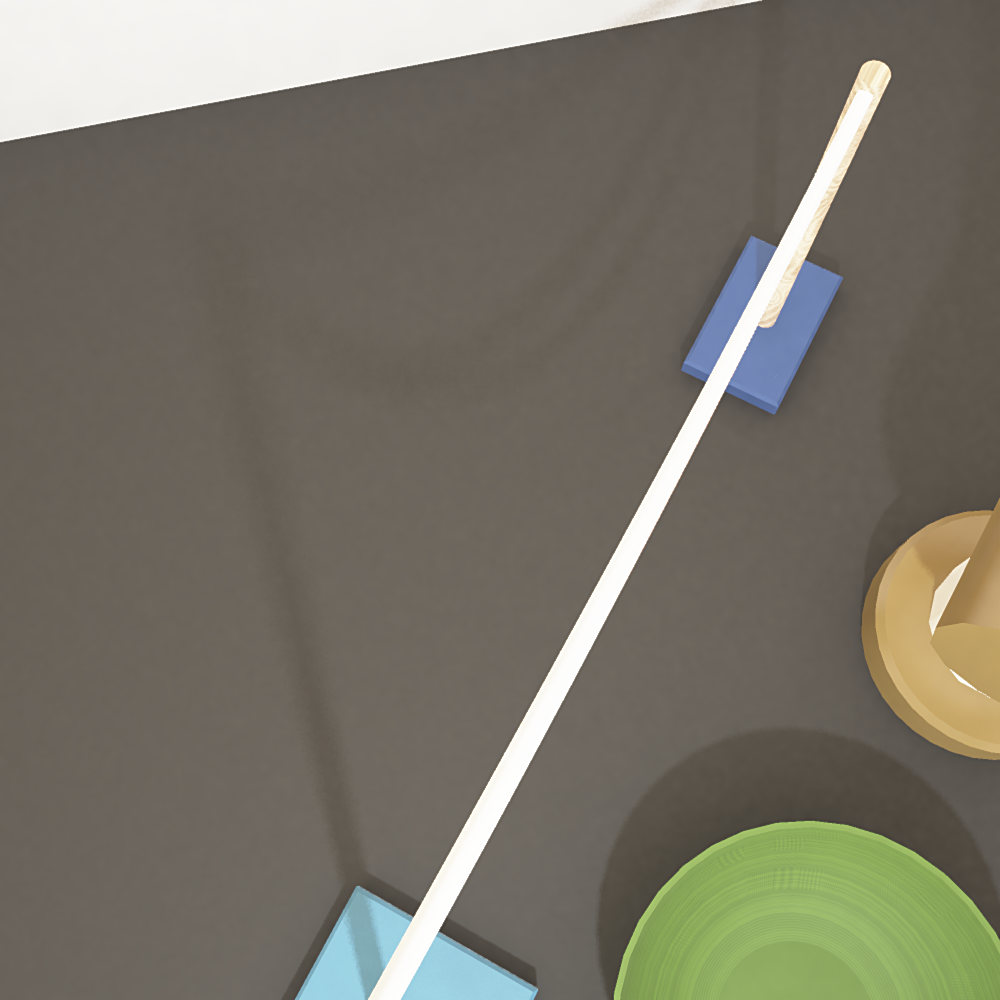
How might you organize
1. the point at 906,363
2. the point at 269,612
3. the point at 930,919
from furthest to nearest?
the point at 906,363 > the point at 269,612 > the point at 930,919

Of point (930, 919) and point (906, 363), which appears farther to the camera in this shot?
point (906, 363)

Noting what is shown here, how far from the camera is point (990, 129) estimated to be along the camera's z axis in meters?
0.779

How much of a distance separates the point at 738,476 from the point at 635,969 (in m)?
0.281

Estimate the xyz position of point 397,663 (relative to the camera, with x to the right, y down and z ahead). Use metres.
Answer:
(-0.057, 0.092, 0.676)

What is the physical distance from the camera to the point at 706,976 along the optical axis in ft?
2.032

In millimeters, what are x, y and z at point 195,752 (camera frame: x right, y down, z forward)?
(-167, 139, 661)

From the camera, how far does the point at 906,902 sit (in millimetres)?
608

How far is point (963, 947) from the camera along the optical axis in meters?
0.594

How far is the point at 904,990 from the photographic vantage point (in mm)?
614

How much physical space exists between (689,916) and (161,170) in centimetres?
55.1

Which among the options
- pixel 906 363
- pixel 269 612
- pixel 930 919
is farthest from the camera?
pixel 906 363

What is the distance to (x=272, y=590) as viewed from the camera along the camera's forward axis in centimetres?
68.9

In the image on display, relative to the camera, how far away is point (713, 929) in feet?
2.038

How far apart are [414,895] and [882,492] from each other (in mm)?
350

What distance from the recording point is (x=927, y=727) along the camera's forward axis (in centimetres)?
64.0

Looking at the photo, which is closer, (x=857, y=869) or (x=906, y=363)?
(x=857, y=869)

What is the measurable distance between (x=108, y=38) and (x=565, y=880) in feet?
1.808

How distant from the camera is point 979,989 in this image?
1.933ft

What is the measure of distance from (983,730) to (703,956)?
187mm

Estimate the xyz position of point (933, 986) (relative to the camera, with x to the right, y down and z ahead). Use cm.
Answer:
(21.8, 24.5, 60.6)

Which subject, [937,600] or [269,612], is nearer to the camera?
[937,600]

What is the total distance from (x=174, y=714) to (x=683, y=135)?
1.564ft
